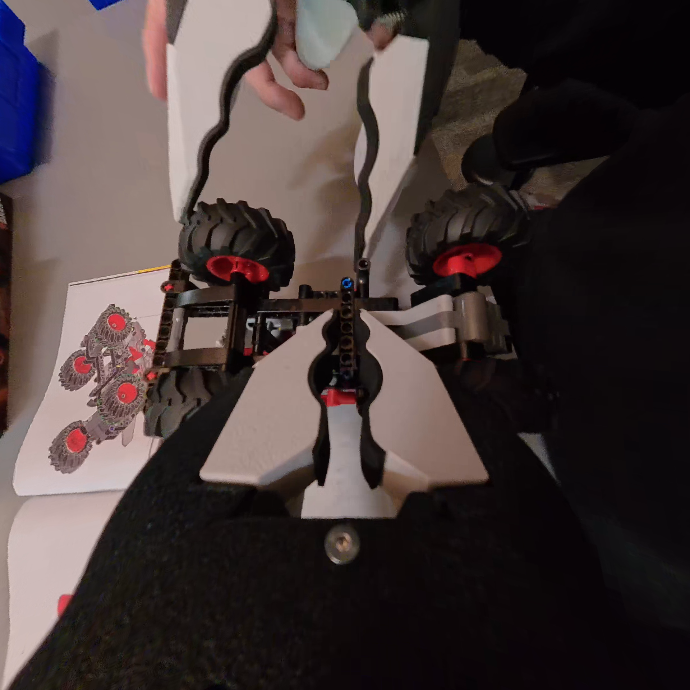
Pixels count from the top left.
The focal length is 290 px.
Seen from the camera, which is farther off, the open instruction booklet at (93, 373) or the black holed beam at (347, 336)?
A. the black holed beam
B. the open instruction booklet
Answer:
B. the open instruction booklet
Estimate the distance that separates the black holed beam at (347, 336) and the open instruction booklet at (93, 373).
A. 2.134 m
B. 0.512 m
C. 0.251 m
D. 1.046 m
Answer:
C. 0.251 m
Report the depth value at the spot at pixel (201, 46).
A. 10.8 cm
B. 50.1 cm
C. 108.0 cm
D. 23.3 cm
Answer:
A. 10.8 cm
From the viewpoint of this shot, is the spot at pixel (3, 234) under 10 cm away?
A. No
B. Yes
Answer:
A. No
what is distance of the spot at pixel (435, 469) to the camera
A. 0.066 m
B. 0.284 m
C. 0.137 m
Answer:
A. 0.066 m
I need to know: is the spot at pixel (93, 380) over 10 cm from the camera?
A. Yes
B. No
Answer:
A. Yes
